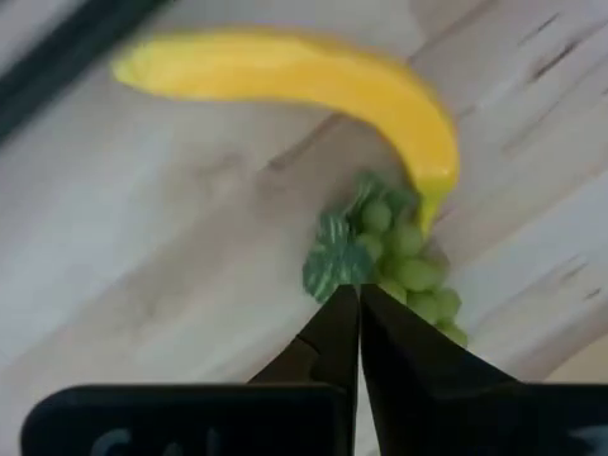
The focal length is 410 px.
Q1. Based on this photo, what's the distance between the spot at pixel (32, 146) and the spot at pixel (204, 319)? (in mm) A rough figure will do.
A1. 141 mm.

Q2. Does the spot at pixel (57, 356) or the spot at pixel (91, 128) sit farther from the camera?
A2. The spot at pixel (57, 356).

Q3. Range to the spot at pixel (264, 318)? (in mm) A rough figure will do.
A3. 274 mm.

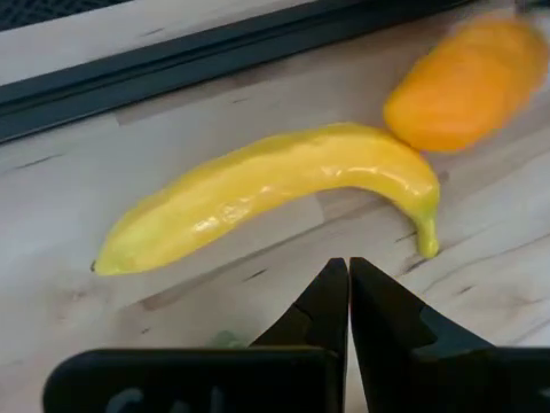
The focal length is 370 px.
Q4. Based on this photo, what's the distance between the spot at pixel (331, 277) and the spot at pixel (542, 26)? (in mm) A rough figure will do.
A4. 270 mm.

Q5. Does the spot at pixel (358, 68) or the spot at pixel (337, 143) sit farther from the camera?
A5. The spot at pixel (358, 68).

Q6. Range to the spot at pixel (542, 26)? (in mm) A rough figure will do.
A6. 240 mm.

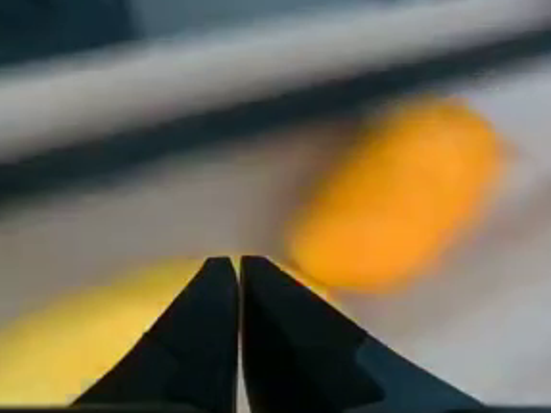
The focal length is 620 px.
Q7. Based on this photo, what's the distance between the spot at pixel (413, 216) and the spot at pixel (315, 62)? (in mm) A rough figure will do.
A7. 77 mm.

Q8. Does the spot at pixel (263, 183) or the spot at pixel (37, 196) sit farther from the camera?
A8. The spot at pixel (263, 183).

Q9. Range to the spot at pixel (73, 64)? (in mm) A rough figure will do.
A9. 229 mm.

